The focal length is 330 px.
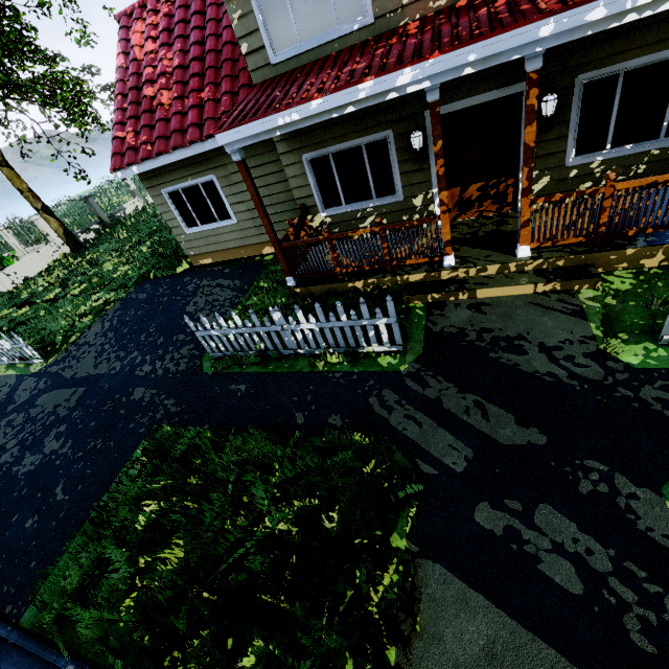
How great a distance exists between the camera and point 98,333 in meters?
9.49

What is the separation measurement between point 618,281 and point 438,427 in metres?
3.75

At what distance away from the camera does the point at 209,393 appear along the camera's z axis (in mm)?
6145

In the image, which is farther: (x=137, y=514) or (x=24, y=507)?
(x=24, y=507)

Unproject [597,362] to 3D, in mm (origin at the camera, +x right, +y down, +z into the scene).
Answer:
(3386, 357, 4309)

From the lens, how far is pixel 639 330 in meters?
4.46

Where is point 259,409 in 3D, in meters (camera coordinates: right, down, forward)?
(-1.22, 1.22, 5.46)

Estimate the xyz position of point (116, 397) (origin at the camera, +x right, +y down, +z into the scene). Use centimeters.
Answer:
(-452, 131, 693)

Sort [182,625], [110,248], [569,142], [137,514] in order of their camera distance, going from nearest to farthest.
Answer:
[182,625] → [137,514] → [569,142] → [110,248]

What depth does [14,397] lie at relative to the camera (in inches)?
324

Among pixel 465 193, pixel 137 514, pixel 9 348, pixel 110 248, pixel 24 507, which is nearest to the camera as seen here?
pixel 137 514

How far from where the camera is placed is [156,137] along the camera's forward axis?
8.53 metres

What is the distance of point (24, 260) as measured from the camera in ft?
54.9

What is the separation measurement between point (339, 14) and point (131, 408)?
8.01 meters

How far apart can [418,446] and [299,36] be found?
23.6ft

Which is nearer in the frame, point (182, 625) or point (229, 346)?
point (182, 625)

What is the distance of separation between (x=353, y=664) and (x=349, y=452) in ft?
6.22

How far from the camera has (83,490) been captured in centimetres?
529

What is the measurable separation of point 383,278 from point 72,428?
6776mm

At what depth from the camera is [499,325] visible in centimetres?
525

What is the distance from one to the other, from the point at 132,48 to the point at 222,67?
3.54 m

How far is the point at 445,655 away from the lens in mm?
2770

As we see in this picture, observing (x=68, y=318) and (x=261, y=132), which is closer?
(x=261, y=132)
